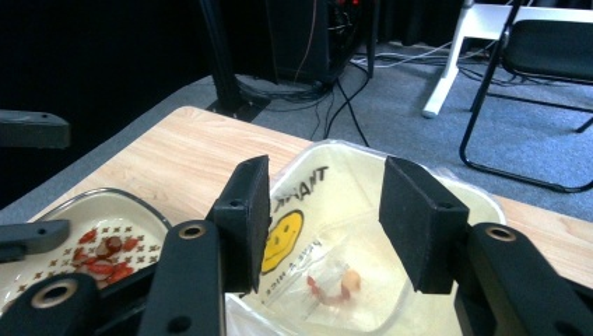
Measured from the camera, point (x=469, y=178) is 117 centimetres away.
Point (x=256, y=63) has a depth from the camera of 152 centimetres.
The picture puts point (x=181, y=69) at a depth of 147 centimetres.
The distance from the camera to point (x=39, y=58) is 101 centimetres.
